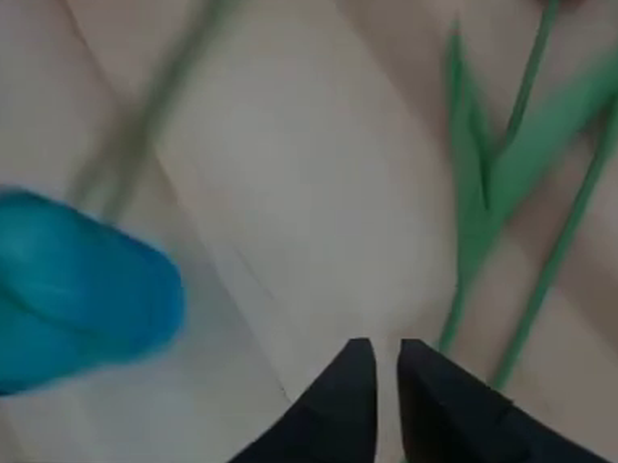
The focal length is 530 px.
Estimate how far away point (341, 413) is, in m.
0.07
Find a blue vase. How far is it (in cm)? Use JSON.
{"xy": [97, 283], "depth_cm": 18.3}
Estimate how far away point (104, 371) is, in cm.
25.1
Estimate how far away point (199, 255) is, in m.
0.24
